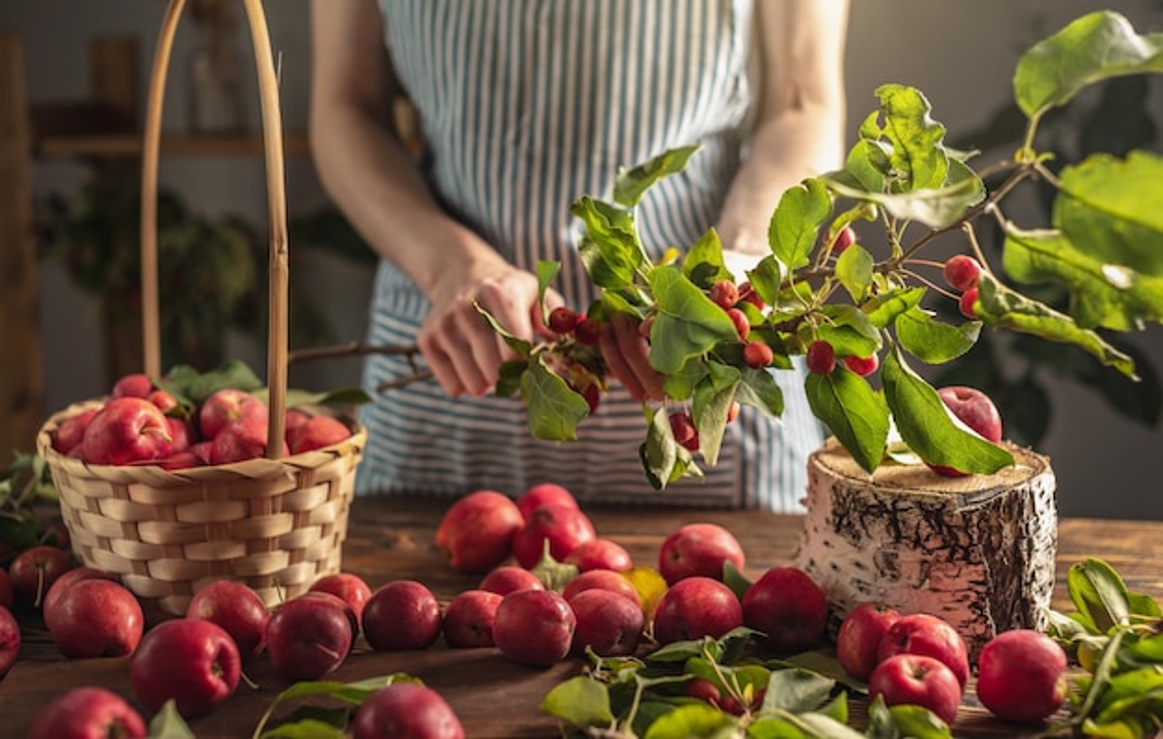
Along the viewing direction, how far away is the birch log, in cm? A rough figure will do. 134
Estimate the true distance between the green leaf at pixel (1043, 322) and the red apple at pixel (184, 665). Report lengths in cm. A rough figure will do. 55
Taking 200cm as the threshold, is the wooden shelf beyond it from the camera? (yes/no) Yes.
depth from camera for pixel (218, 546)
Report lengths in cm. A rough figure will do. 140
